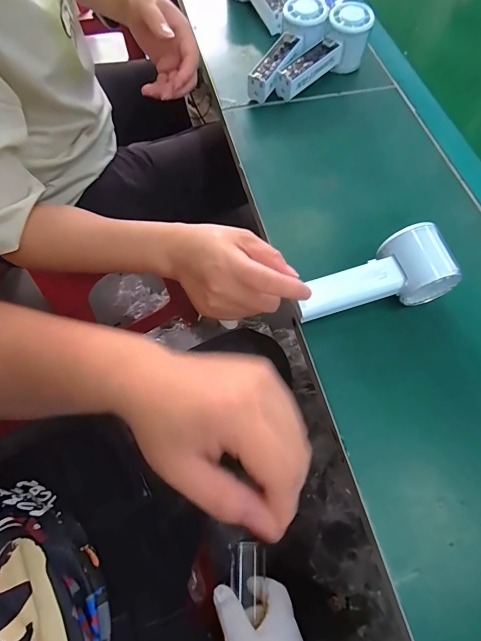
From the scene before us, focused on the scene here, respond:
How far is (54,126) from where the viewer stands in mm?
457

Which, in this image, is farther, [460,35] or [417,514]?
[460,35]

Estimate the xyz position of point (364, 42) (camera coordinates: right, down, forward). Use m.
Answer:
(0.166, -0.372, 0.484)

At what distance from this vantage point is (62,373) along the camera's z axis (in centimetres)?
30.4

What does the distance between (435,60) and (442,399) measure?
2193 mm

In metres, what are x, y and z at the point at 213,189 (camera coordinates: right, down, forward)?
(-0.044, -0.211, 0.581)

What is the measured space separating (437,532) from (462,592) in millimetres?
52

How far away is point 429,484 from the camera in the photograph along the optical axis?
40.9 cm

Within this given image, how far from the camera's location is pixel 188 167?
58.2 centimetres

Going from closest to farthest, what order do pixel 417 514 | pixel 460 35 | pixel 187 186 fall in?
pixel 417 514 < pixel 187 186 < pixel 460 35

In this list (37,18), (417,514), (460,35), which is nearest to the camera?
(37,18)

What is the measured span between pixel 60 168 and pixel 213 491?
48.5 centimetres

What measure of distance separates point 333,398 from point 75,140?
0.501m

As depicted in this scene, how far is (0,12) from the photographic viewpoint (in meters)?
0.312

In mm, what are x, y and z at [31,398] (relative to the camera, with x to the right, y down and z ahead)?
(-181, 68, 313)

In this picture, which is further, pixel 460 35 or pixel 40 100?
pixel 460 35

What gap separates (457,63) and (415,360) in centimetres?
209.3

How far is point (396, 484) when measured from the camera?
430mm

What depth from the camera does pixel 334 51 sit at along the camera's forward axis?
0.473 m

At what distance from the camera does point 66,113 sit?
0.447 m

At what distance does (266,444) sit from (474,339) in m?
0.343

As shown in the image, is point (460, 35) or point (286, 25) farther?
point (460, 35)

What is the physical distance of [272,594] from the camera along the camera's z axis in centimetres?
41.5
